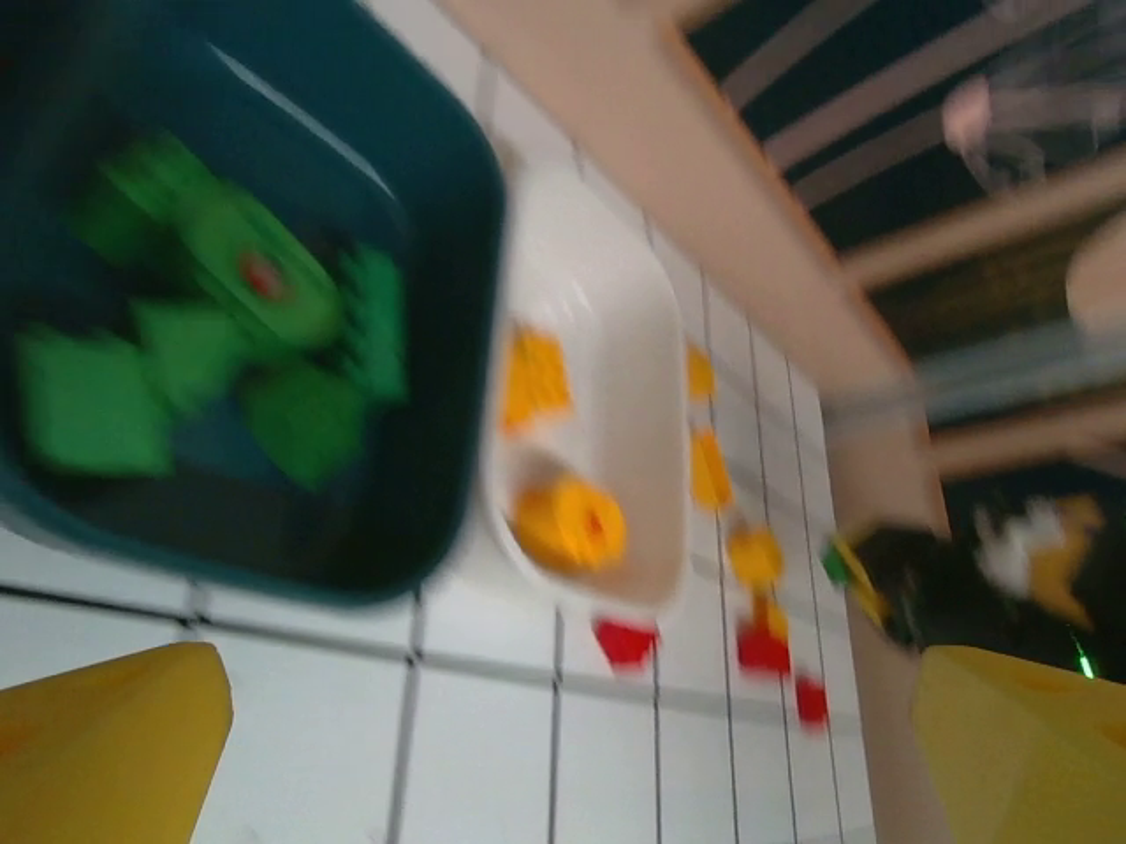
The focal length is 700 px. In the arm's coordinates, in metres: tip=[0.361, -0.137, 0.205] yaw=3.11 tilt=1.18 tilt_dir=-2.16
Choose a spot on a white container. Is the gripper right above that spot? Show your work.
White container: pixel (584, 276)
Going straight down, the gripper lands at: (50, 719)
Error right in the image: about 0.226 m
Error up in the image: about 0.280 m
Image right, in the arm's axes = (cos(yaw), sin(yaw)) = (cos(3.11), sin(3.11)) = (-1.000, 0.032)
Image up, in the arm's axes = (-sin(yaw), cos(yaw)) = (-0.032, -1.000)
Move = error right * image right + error up * image up = 0.226 * (-1.000, 0.032) + 0.280 * (-0.032, -1.000) = (-0.235, -0.273) m
Target = tip + move = (0.361, -0.137) + (-0.235, -0.273) = (0.126, -0.410) m
Length of the move = sqrt((-0.235)^2 + (-0.273)^2) = 0.360 m
Lined up (within 0.02 m)? 0.360 >= 0.02, so no
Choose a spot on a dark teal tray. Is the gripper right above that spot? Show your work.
Dark teal tray: pixel (299, 101)
Going straight down, the gripper lands at: (50, 719)
Error right in the image: about 0.022 m
Error up in the image: about 0.265 m
Image right, in the arm's axes = (cos(yaw), sin(yaw)) = (cos(3.11), sin(3.11)) = (-1.000, 0.032)
Image up, in the arm's axes = (-sin(yaw), cos(yaw)) = (-0.032, -1.000)
Move = error right * image right + error up * image up = 0.022 * (-1.000, 0.032) + 0.265 * (-0.032, -1.000) = (-0.030, -0.264) m
Target = tip + move = (0.361, -0.137) + (-0.030, -0.264) = (0.331, -0.401) m
Length of the move = sqrt((-0.030)^2 + (-0.264)^2) = 0.266 m
Lined up (within 0.02 m)? 0.266 >= 0.02, so no
